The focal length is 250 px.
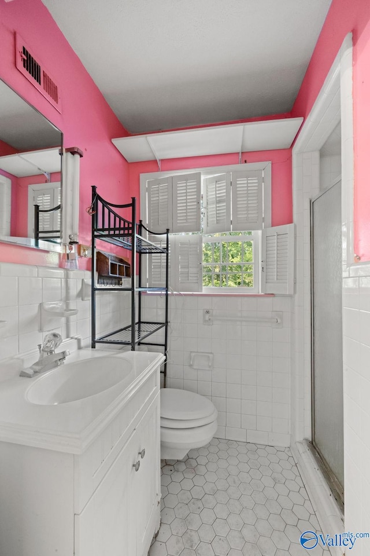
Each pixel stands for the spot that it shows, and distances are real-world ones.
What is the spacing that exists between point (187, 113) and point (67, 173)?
3.93 ft

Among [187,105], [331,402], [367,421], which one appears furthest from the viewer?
[187,105]

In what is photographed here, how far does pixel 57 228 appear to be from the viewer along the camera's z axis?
4.16 ft

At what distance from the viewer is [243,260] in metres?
2.24

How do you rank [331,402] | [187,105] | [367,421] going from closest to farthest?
[367,421]
[331,402]
[187,105]

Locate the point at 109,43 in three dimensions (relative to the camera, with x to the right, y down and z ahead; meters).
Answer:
(-0.43, -1.34, 1.44)

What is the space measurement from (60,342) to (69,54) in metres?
1.60

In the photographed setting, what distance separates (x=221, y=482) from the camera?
1.60m

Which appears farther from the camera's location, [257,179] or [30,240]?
[257,179]

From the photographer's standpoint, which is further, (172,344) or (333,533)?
(172,344)

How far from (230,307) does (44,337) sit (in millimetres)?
1371

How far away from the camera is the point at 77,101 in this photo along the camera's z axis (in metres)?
1.51

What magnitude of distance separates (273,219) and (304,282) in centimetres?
58

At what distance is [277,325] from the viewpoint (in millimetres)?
1998

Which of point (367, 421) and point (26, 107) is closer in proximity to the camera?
point (367, 421)

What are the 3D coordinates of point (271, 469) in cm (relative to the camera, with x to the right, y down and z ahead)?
(59, 130, 172)

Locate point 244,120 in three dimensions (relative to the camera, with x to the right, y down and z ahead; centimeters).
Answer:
(49, -131, 208)

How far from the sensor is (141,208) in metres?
2.29

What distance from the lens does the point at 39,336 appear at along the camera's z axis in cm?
117

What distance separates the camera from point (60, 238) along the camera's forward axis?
1297 millimetres

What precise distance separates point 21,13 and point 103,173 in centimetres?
84

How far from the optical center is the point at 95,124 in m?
1.71

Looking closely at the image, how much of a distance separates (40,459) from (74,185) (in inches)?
48.5
